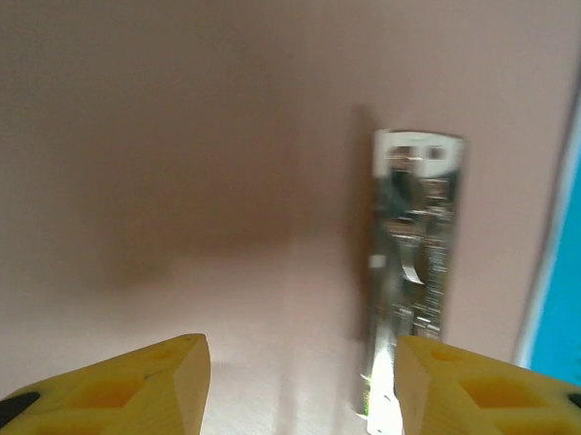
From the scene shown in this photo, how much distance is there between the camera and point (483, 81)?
0.13 meters

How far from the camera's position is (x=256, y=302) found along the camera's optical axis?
12.1cm

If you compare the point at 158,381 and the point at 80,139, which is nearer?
the point at 158,381

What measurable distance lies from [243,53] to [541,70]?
0.11 m

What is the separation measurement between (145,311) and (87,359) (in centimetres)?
2.1

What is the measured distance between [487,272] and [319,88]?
3.59 inches

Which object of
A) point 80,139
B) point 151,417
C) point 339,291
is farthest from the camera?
point 339,291

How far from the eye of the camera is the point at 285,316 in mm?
124

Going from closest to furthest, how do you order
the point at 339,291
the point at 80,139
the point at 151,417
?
the point at 151,417
the point at 80,139
the point at 339,291

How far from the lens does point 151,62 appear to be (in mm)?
107

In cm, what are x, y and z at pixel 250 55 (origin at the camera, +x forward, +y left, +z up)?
(11.3, 1.2, 4.8)

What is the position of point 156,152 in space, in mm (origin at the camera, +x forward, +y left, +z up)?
(110, 38, 19)

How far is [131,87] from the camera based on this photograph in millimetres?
107

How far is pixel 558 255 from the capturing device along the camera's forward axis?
0.15 metres

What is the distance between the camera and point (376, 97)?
0.12 metres

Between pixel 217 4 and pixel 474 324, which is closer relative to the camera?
pixel 217 4

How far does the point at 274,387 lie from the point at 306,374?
11 millimetres

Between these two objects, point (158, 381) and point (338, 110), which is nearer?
point (158, 381)

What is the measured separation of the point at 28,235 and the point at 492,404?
11.8 cm

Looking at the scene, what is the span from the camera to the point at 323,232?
0.12 meters

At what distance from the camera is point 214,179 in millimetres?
115

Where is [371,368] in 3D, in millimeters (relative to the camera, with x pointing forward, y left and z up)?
(133, -28, -53)
